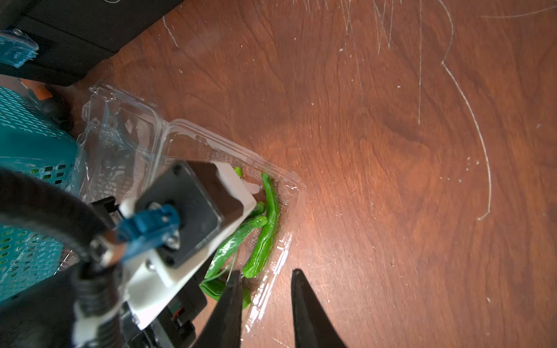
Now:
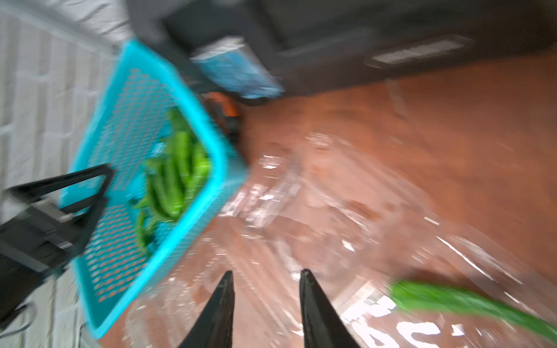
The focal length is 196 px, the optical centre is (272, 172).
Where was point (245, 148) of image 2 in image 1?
[78, 129]
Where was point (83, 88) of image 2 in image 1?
out of view
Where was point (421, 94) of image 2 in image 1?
[184, 23]
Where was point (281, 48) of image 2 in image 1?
out of view
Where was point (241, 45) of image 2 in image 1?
out of view
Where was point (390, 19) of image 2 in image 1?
out of view
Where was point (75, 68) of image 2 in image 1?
out of view
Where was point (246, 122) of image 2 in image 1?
[71, 103]
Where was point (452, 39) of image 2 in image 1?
out of view
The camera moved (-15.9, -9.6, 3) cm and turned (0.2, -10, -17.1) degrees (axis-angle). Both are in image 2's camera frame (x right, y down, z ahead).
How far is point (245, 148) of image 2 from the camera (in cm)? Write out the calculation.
In image 1: (78, 129)
Lens distortion: small
Without the rotation = (78, 129) rotated by (-0.2, 10, 17.1) degrees = (153, 92)
Parallax in x = 153 - 245 = -92 px
Pixels from centre = 153 - 272 = -119 px
Depth = (focal length * move right - pixels from centre * move ahead) / parallax = (196 * (-15.9) - (-119) * 3) / (-92) = (-3116.4 - (-357)) / (-92) = -2759.4 / (-92) = 30.0 cm
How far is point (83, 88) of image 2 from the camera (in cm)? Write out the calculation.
In image 1: out of view, so can't triangulate
Depth by eye: about 52.1 cm
